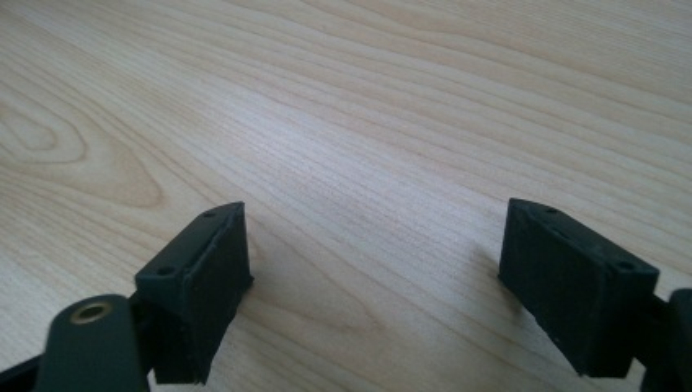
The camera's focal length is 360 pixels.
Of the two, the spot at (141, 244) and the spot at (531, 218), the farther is the spot at (141, 244).
